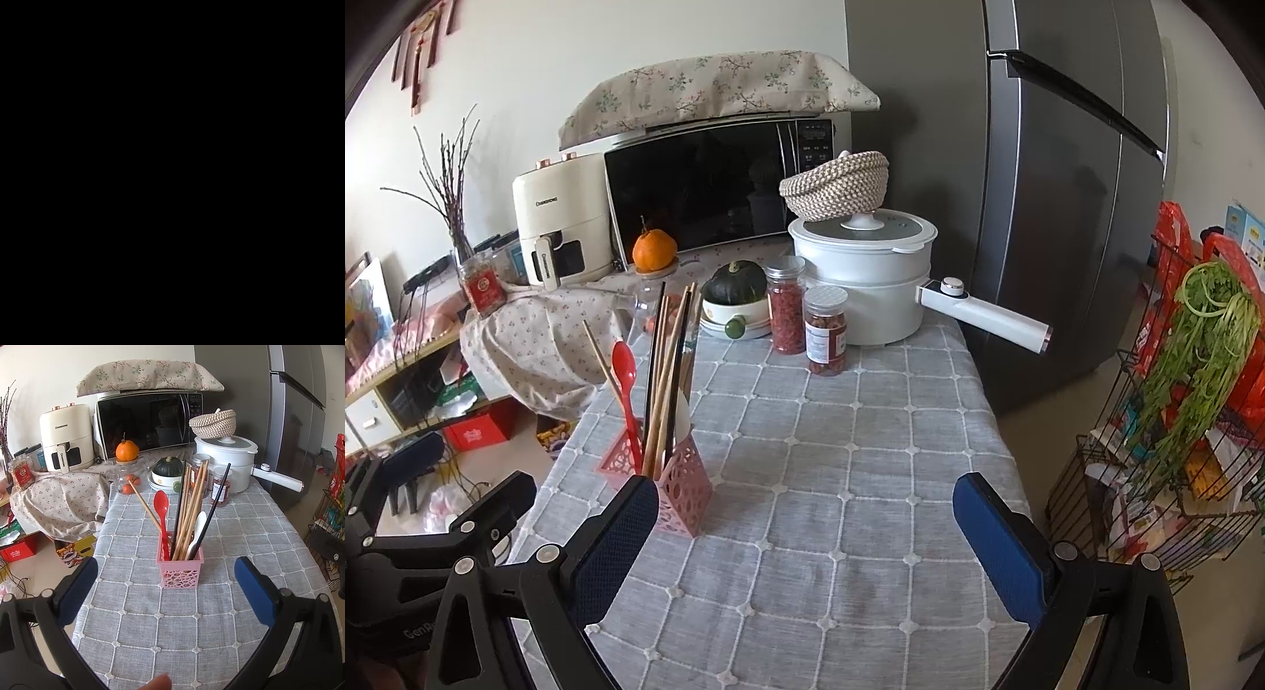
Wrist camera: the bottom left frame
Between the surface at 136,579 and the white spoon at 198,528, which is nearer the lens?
the white spoon at 198,528
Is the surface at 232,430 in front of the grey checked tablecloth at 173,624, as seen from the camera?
no
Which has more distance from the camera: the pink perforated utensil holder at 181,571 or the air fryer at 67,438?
the air fryer
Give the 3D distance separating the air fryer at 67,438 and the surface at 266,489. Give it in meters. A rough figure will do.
0.88 m
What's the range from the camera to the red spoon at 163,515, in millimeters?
289 mm
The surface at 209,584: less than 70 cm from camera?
yes
